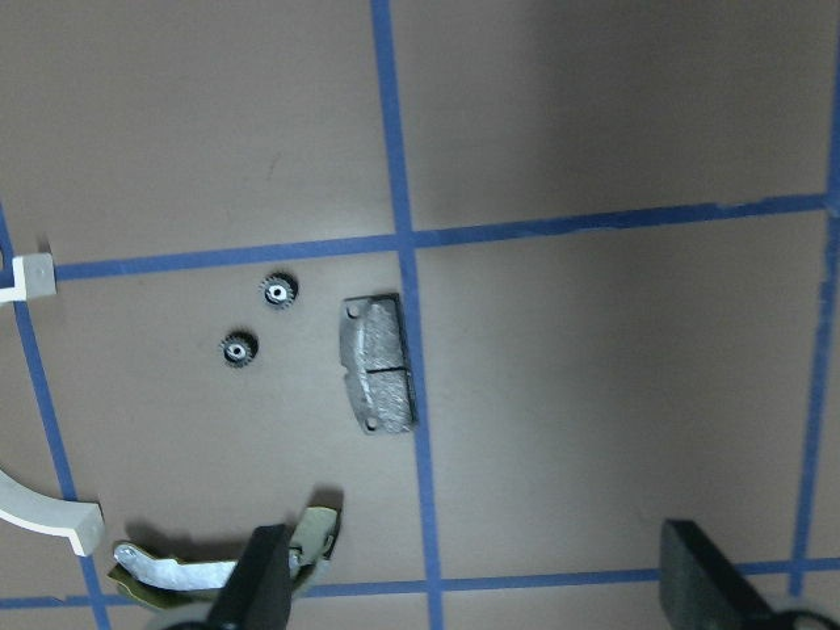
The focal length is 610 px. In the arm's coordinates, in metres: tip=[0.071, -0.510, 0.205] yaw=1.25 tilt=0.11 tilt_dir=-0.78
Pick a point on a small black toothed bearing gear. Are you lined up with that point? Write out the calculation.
Small black toothed bearing gear: at (240, 347)
Spot straight below the gripper: (462, 338)
Offset right in the picture: about -0.135 m
Offset up in the picture: about -0.003 m
Picture right, in the arm's axes = (cos(yaw), sin(yaw)) = (cos(1.25), sin(1.25)) = (0.315, 0.949)
Picture up, in the arm's axes = (-sin(yaw), cos(yaw)) = (-0.949, 0.315)
Move = offset right * picture right + offset up * picture up = -0.135 * (0.315, 0.949) + (-0.003) * (-0.949, 0.315) = (-0.040, -0.129) m
New position = tip + move = (0.071, -0.510) + (-0.040, -0.129) = (0.031, -0.639) m
Length of the move = sqrt((-0.040)^2 + (-0.129)^2) = 0.135 m
Lined up (within 0.02 m)? 0.135 >= 0.02, so no
